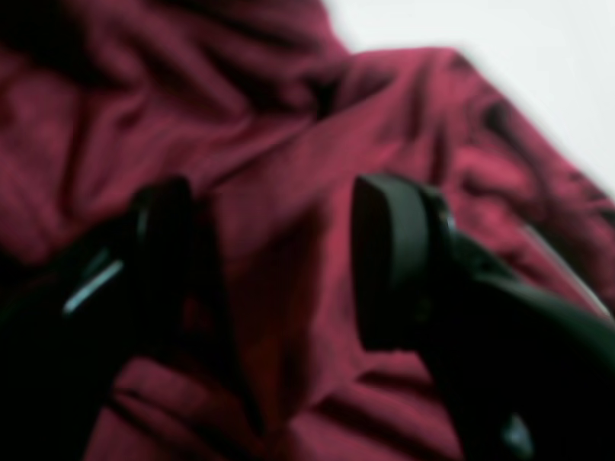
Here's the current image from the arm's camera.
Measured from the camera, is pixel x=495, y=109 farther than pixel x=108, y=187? yes
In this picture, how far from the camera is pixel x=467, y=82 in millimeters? 209 millimetres
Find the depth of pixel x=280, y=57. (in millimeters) 146 millimetres
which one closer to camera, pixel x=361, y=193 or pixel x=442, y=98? pixel x=361, y=193
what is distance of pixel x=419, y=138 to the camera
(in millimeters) 172 millimetres
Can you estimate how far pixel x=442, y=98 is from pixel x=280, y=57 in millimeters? 81 millimetres
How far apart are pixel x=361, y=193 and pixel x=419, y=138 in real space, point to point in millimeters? 82 millimetres
